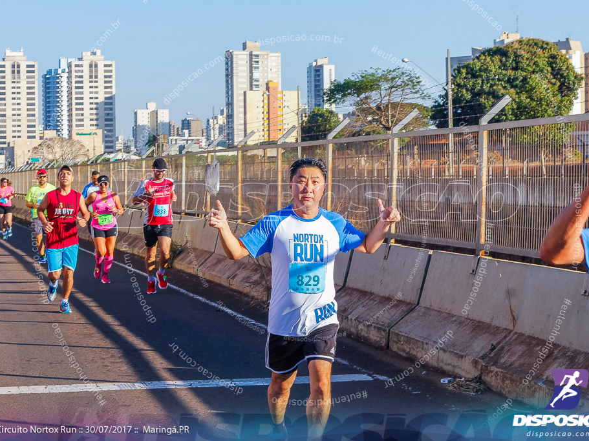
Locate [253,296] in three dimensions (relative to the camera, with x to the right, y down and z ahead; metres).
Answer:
(-0.65, 1.21, 11.85)

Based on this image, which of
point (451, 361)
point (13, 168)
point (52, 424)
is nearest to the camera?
point (52, 424)

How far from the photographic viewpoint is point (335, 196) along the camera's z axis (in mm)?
11725

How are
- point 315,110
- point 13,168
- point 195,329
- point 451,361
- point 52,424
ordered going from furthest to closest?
point 315,110 > point 13,168 > point 195,329 > point 451,361 > point 52,424

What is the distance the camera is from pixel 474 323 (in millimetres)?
7584

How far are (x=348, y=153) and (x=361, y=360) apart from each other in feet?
13.9

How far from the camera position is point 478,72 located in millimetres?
53914

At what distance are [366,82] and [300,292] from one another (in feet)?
188

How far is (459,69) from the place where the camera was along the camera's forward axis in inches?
2185

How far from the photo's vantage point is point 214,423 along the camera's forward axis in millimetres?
5788

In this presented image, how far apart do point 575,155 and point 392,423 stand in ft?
11.1

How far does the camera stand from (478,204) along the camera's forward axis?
8498 millimetres

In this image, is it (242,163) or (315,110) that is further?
(315,110)

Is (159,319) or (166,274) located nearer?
(159,319)

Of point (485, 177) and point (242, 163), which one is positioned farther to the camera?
point (242, 163)

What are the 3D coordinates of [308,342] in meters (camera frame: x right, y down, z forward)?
(0.09, 0.81, 4.90)

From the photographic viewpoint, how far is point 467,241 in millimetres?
8850

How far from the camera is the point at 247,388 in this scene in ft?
22.4

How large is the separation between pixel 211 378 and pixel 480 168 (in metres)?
3.85

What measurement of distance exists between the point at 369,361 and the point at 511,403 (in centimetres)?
195

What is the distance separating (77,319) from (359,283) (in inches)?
153

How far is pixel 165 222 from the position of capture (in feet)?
42.0

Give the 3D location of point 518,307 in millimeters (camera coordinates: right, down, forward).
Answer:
(2173, 845, 7122)
